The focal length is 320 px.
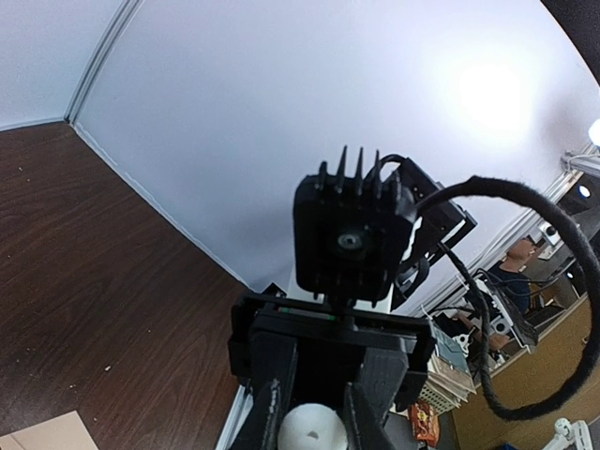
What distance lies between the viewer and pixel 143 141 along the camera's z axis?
2.170 feet

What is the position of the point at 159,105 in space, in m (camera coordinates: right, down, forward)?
(-0.339, -0.295, 0.627)

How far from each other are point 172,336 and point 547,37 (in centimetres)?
93.9

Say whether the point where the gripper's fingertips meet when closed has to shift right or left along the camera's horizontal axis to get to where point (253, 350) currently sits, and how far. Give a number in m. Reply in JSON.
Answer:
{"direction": "left", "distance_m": 0.024}

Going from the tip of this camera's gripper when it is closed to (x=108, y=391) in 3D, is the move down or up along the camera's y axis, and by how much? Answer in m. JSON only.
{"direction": "down", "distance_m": 0.148}

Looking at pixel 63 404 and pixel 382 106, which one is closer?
pixel 63 404

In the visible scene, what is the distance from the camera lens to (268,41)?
555 millimetres

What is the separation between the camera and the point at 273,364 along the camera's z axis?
0.390 feet

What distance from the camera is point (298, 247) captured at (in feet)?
0.348

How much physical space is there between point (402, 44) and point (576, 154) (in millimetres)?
452

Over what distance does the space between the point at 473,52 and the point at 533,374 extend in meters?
2.535

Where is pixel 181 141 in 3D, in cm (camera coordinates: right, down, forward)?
(-28.6, -21.1, 65.2)

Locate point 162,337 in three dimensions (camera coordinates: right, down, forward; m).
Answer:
(-0.228, 0.160, 0.442)

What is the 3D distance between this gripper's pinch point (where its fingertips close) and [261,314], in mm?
55

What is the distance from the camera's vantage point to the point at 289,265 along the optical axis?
2.395 ft

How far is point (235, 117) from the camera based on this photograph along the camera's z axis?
62.1 centimetres

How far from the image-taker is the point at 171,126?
2.108ft

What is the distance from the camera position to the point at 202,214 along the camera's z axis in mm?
708

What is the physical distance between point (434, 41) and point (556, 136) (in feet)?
1.129

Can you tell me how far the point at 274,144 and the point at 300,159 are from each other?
2.48 inches

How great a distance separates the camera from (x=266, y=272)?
74.1 centimetres

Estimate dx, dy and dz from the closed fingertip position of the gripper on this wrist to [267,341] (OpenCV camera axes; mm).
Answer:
(-18, -8, 33)

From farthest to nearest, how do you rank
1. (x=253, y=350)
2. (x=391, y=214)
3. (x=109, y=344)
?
(x=109, y=344)
(x=253, y=350)
(x=391, y=214)

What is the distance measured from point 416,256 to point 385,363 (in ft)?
0.321

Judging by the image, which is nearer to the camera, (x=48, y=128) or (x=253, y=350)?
(x=253, y=350)

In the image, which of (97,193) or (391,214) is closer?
(391,214)

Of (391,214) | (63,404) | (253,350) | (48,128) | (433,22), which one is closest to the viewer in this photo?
(391,214)
